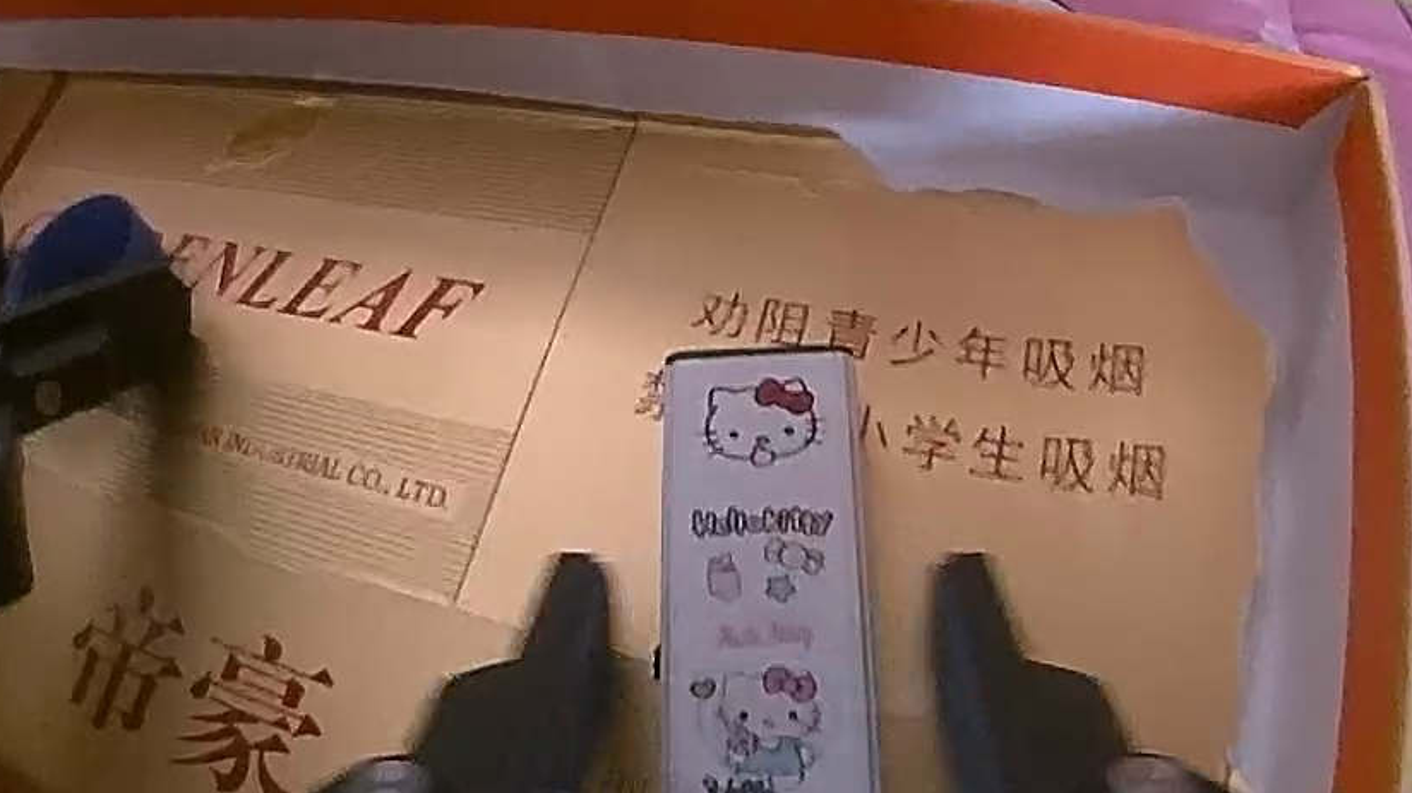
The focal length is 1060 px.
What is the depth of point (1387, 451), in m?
0.107
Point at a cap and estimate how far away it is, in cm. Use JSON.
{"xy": [77, 242], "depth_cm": 15.8}
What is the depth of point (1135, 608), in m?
0.126
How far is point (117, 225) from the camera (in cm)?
15.8
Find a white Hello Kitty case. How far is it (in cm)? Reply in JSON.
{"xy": [773, 661], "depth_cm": 11.4}
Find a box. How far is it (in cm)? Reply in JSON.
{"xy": [1356, 336], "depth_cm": 12.1}
